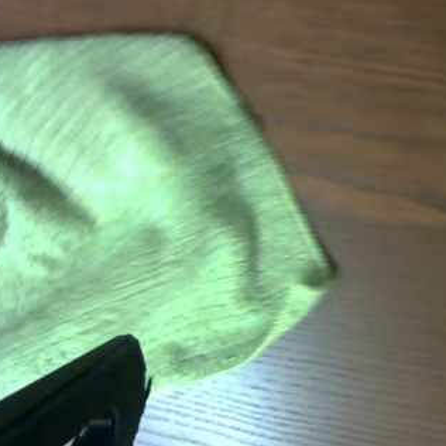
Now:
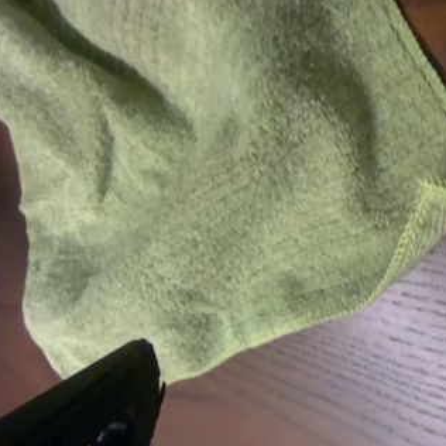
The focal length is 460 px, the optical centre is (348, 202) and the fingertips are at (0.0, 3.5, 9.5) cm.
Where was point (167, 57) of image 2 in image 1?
[85, 170]
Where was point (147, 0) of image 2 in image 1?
[82, 131]
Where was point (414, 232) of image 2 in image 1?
[284, 316]
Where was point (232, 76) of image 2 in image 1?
[161, 203]
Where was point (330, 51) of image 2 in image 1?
[234, 194]
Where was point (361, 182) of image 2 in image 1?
[247, 280]
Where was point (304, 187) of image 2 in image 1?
[200, 280]
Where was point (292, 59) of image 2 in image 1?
[212, 200]
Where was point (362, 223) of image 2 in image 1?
[243, 307]
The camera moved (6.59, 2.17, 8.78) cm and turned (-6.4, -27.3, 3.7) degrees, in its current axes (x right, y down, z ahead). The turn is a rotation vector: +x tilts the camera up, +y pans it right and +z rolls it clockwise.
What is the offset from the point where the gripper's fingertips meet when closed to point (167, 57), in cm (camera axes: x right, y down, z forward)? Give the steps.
In image 1: (85, 170)
Lens distortion: small
Without the rotation = (85, 170) rotated by (6.4, 27.3, -3.7) degrees = (324, 133)
Shift in x = 324 - 167 = 157 px
Pixels from centre = 324 - 348 = -24 px
Depth = (focal length * move right - pixels from centre * move ahead) / shift = (460 * 6.59 - (-24) * 8.78) / 157 = (3031.4 - (-210.72)) / 157 = 3242.12 / 157 = 20.7 cm
Right of the camera = (x - centre x) * depth / focal length = (167 - 348) * 20.7 / 460 = -8.1 cm
Down from the camera = (y - centre y) * depth / focal length = (57 - 202) * 20.7 / 460 = -6.5 cm
Offset = (right, down, depth) - fingertips = (-8.1, -6.5, 20.7) - (0.0, 3.5, 9.5) = (-8.1, -10.0, 11.2) cm
Between the fingers? no
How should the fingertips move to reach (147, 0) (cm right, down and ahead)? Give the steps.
In image 1: (82, 131)
Lens distortion: small
Without the rotation = (82, 131) rotated by (6.4, 27.3, -3.7) degrees = (319, 99)
Shift in x = 319 - 147 = 172 px
Pixels from centre = 319 - 348 = -29 px
Depth = (focal length * move right - pixels from centre * move ahead) / shift = (460 * 6.59 - (-29) * 8.78) / 172 = (3031.4 - (-254.62)) / 172 = 3286.02 / 172 = 19.1 cm
Right of the camera = (x - centre x) * depth / focal length = (147 - 348) * 19.1 / 460 = -8.3 cm
Down from the camera = (y - centre y) * depth / focal length = (0 - 202) * 19.1 / 460 = -8.4 cm
Offset = (right, down, depth) - fingertips = (-8.3, -8.4, 19.1) - (0.0, 3.5, 9.5) = (-8.3, -11.9, 9.6) cm
Between the fingers? no
